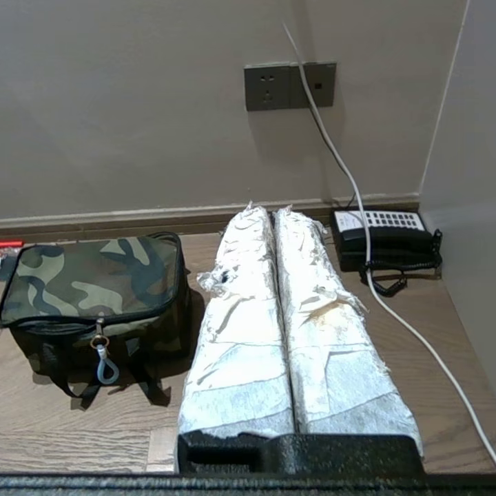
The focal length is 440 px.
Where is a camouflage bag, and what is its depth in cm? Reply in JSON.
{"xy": [95, 305], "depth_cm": 75.4}
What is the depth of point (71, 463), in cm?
74.0
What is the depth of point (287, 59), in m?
0.832
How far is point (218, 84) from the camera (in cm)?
86.4
